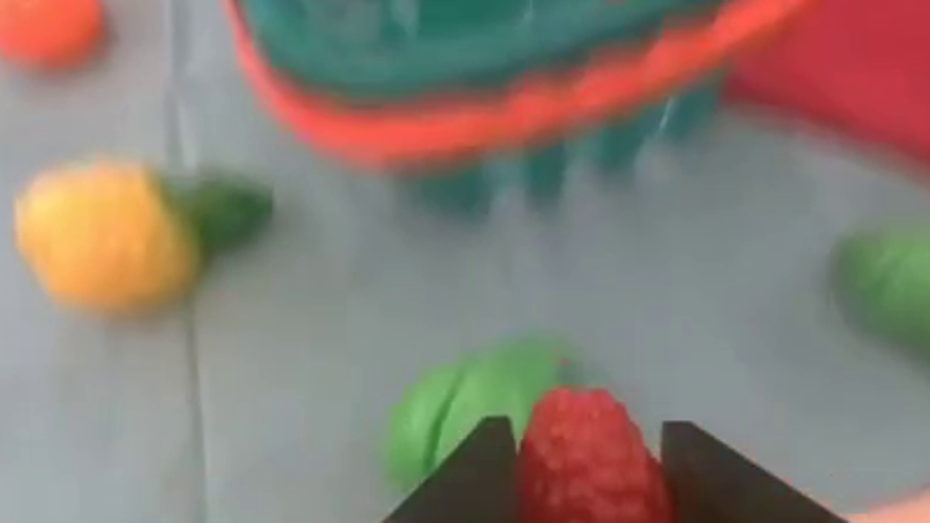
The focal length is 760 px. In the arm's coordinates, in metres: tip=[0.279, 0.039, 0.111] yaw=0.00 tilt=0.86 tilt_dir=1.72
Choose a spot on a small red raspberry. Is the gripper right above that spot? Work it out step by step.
Small red raspberry: at (594, 498)
Going straight down, the gripper lands at: (603, 461)
Gap right in the image ≈ 0.000 m
Gap up in the image ≈ -0.010 m
Image right, in the arm's axes = (cos(yaw), sin(yaw)) = (cos(0.00), sin(0.00)) = (1.000, 0.000)
Image up, in the arm's axes = (-sin(yaw), cos(yaw)) = (0.000, 1.000)
Move = gap right × image right + gap up × image up = 0.000 × (1.000, 0.000) + (-0.010) × (0.000, 1.000) = (0.000, -0.010) m
New position = tip + move = (0.279, 0.039) + (0.000, -0.010) = (0.279, 0.029) m
Distance to move = √(0.000² + (-0.010)²) = 0.010 m
Lined up (within 0.02 m)? 0.010 < 0.02, so yes
